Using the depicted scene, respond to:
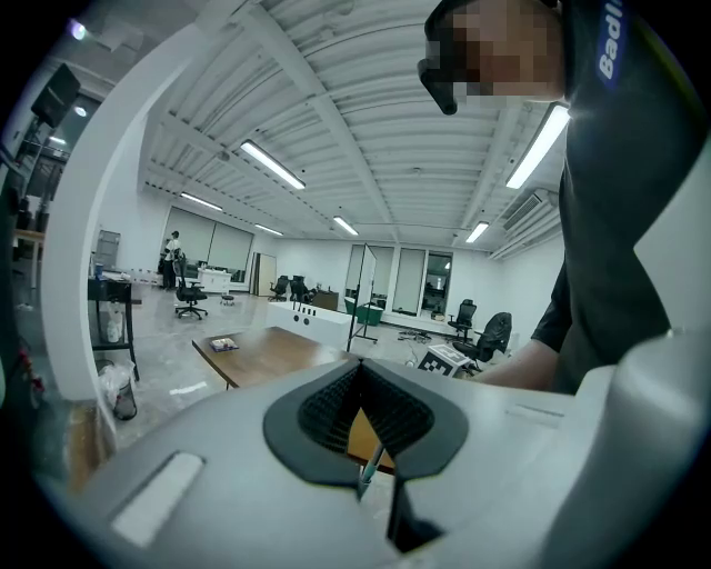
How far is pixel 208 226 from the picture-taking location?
165.90 inches

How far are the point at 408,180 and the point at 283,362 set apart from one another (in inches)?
110.59

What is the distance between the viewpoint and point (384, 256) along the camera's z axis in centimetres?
498.2

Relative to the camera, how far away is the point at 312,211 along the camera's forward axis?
13.251 ft

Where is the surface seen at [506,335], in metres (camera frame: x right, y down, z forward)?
(2.193, 0.844, 1.937)

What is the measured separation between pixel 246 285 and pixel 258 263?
90.7 cm

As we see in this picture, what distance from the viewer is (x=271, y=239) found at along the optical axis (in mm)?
5391

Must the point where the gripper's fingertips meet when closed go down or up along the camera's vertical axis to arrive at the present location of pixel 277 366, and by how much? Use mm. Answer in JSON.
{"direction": "down", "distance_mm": 324}

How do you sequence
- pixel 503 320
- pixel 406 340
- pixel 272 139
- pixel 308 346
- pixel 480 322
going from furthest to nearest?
1. pixel 480 322
2. pixel 406 340
3. pixel 503 320
4. pixel 272 139
5. pixel 308 346

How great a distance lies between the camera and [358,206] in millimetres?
3575

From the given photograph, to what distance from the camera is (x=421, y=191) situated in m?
2.594

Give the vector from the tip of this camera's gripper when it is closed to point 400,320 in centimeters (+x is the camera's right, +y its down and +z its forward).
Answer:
(122.3, 117.9, 459.7)

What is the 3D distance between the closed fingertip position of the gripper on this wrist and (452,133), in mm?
2248

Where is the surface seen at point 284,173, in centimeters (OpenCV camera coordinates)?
(-101.9, -145.7, 200.5)

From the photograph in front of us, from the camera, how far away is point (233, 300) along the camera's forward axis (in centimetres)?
424.7

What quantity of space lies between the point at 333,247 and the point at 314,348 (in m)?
4.442

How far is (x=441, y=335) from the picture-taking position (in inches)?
172.19

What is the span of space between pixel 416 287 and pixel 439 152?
3620mm

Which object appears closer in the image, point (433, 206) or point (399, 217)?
point (433, 206)

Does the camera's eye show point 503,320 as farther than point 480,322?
No

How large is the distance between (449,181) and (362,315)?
137.92 inches

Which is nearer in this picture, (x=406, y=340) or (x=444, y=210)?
(x=444, y=210)

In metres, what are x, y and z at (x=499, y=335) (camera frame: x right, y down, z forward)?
(2.085, 0.841, 1.973)

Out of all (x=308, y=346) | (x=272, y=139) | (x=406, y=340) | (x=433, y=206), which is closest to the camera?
(x=308, y=346)

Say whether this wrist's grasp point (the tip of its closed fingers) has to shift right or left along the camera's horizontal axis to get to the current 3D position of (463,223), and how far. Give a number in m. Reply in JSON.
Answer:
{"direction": "right", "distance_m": 2.218}

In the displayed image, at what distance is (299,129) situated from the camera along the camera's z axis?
157.3 centimetres

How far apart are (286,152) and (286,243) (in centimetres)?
380.0
